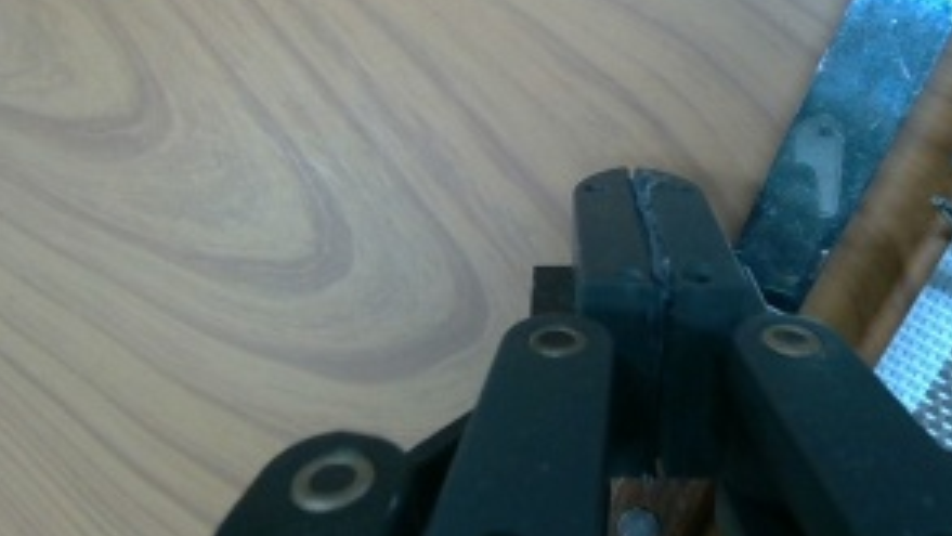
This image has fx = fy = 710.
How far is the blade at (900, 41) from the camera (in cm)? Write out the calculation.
Actual size ≈ 1.4 cm
Edge pixels: (846, 13), (935, 60)
Size in pixels = √((935 − 846)² + (60 − 13)²) = 101 px
Depth = focal length × actual size / size in pixels = 710 × 1.4 / 101 = 9.8 cm
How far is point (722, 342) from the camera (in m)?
0.072
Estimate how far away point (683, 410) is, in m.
0.073
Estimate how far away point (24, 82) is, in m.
0.140
